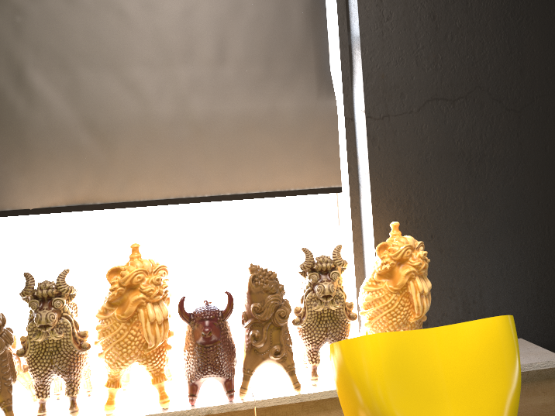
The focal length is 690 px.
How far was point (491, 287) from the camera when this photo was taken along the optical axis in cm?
340

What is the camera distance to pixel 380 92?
10.8ft

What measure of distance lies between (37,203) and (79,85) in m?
0.58

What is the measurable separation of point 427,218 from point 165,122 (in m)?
1.36

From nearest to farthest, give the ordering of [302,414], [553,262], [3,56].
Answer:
[302,414] → [3,56] → [553,262]

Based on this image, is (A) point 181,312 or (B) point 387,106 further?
(B) point 387,106

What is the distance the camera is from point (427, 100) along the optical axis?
3316mm

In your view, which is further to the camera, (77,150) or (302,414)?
(77,150)

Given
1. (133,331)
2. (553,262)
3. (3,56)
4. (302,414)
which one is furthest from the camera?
(553,262)

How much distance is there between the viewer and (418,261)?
282cm

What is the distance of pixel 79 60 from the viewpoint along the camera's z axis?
3.27 meters

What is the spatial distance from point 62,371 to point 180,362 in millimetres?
716

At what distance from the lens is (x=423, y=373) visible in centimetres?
224

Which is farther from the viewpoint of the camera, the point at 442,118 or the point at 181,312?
the point at 442,118

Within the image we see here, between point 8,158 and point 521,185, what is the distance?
2.48 meters

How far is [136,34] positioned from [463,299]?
2.05 m

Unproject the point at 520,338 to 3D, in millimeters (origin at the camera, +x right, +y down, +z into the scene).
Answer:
(1211, 646, 3433)

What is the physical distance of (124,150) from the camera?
3311 mm

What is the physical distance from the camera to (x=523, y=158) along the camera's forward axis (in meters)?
3.41

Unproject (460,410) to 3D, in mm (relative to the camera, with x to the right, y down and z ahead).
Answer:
(586, 645, 2232)

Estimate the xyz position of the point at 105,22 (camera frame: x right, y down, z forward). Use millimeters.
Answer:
(-831, -892, 3281)

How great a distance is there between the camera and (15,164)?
10.6 feet

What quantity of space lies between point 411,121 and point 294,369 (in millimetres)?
1305
